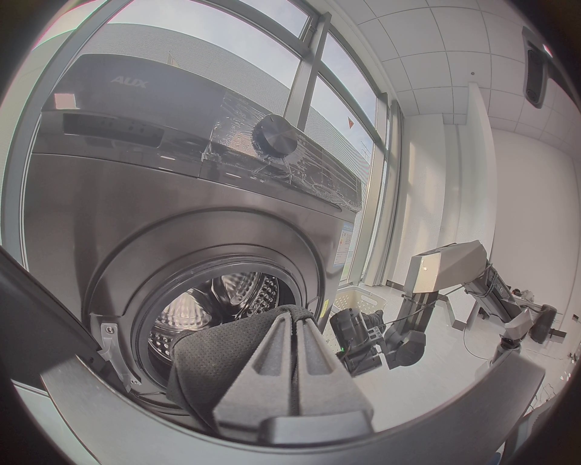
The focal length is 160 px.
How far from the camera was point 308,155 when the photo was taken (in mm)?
246

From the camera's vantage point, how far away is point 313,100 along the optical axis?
3.347ft

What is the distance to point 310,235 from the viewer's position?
28.8 centimetres

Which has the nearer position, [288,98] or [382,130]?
[288,98]

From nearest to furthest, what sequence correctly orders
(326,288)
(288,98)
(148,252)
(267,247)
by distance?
1. (148,252)
2. (267,247)
3. (326,288)
4. (288,98)

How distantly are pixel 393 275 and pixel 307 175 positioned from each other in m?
2.53

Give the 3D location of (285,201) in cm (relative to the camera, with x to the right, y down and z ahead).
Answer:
(-0.7, -4.7, 23.2)

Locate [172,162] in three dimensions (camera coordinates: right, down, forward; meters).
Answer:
(-0.118, -0.071, 0.127)

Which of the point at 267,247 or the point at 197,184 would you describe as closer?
the point at 197,184

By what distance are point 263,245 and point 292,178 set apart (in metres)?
0.11

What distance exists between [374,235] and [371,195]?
21.75 inches

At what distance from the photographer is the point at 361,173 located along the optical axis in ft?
5.77

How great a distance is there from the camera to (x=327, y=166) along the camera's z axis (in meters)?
0.28

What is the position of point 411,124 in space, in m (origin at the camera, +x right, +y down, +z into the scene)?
(2.055, -1.831, 1.871)

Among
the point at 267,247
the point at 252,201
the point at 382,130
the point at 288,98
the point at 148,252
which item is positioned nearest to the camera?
the point at 148,252

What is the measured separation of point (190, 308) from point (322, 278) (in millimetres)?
441

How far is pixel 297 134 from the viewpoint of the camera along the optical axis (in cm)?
23.0

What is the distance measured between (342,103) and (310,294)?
1.78m

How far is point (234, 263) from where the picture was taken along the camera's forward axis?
0.20m

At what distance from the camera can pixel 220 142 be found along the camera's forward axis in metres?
0.15

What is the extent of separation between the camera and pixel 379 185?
6.097 ft

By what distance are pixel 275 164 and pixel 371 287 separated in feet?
7.64
